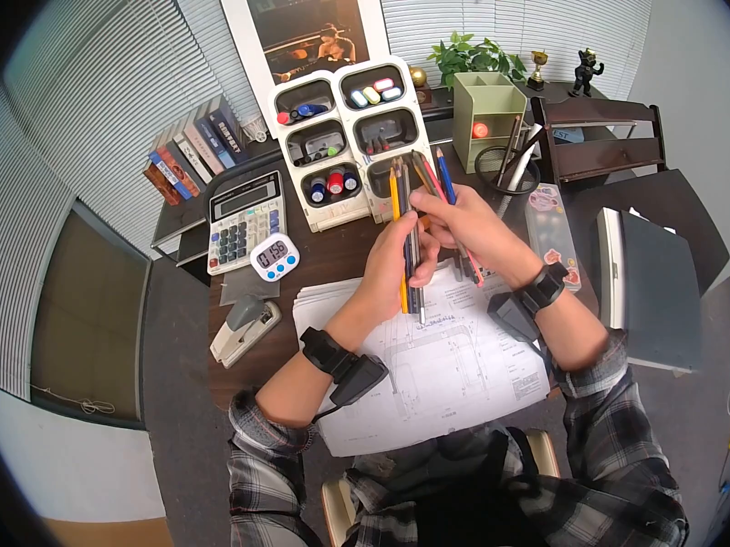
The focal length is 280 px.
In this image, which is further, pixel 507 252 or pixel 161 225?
pixel 161 225

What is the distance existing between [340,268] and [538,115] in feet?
1.74

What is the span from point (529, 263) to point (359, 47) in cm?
88.9

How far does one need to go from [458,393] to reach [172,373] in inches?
57.59

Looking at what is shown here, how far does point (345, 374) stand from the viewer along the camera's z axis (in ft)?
0.95

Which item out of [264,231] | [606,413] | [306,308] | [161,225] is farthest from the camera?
[161,225]

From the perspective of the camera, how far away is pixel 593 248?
1.471ft

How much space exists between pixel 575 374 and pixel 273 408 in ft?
1.11

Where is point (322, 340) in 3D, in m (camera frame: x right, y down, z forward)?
(-0.045, 0.071, 0.287)

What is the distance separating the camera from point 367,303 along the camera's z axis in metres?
0.29

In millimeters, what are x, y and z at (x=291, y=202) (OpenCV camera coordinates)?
(-127, -120, 460)

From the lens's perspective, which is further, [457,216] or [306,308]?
[306,308]

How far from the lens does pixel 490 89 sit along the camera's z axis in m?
0.31

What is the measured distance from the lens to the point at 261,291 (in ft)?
1.31

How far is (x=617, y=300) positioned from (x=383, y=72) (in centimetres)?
51.4

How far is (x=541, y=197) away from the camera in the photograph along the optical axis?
1.143 ft

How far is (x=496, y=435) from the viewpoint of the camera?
42.3cm

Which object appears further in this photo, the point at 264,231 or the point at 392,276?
the point at 264,231

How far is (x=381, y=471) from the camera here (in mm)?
387

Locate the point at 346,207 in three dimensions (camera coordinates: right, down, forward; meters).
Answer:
(-0.027, -0.095, 0.400)

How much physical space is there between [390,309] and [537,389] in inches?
8.42

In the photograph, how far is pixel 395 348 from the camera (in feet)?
1.06

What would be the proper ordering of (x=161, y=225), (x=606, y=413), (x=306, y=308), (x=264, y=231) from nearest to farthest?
1. (x=606, y=413)
2. (x=306, y=308)
3. (x=264, y=231)
4. (x=161, y=225)
